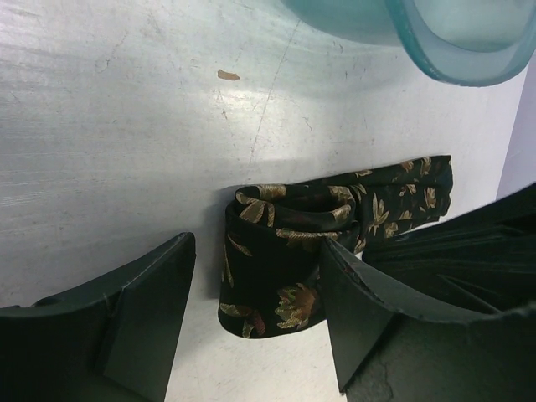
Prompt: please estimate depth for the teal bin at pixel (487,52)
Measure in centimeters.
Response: 16.1 cm

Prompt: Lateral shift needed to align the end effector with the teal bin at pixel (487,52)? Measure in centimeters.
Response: 11.3 cm right

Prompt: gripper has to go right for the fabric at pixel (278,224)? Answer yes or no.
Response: yes

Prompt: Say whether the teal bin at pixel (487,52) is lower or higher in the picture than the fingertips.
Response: higher

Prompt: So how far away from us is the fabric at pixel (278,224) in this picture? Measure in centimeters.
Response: 14.5 cm

